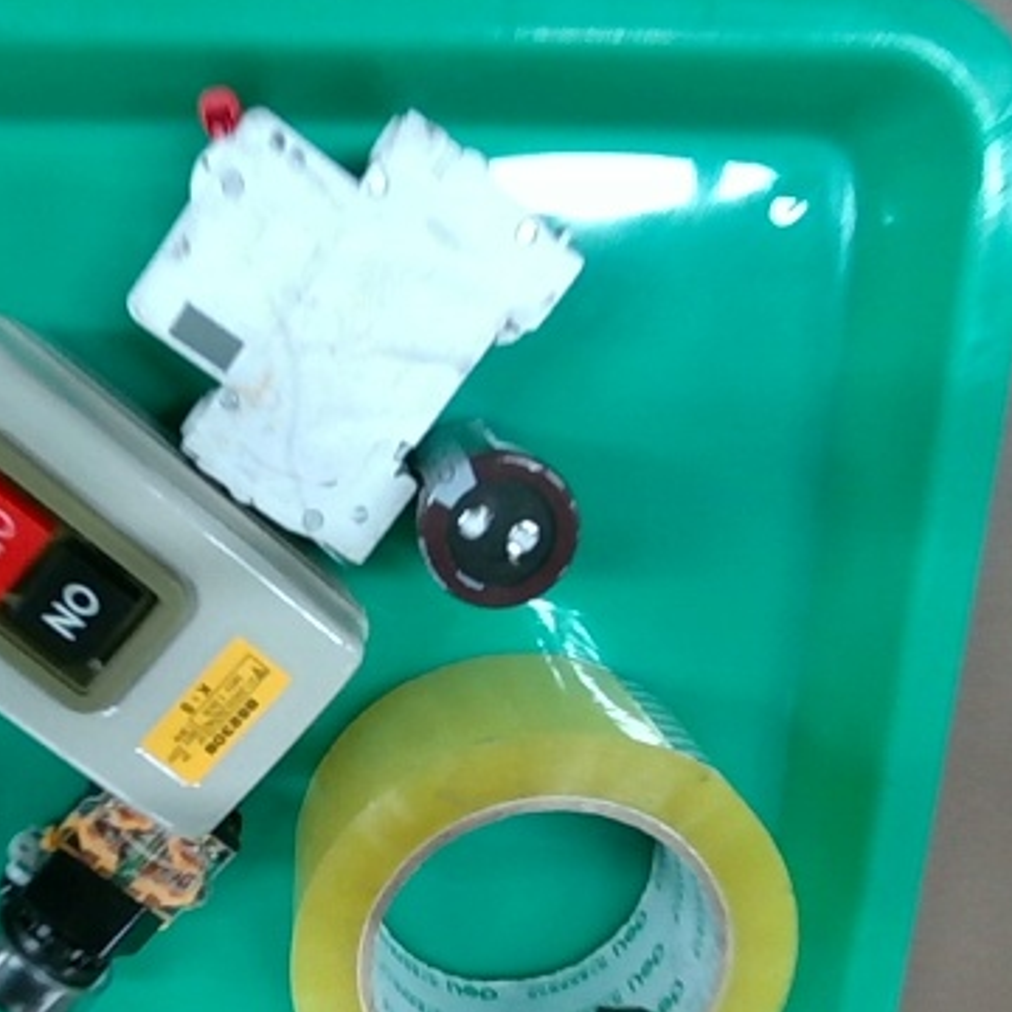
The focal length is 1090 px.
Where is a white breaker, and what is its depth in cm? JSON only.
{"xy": [344, 327], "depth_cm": 20.7}
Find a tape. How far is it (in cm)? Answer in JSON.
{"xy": [546, 909], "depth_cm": 28.7}
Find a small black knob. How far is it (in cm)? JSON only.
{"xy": [63, 920], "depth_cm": 24.7}
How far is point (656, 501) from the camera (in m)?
0.254
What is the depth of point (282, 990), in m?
0.290
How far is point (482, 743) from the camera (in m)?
0.220
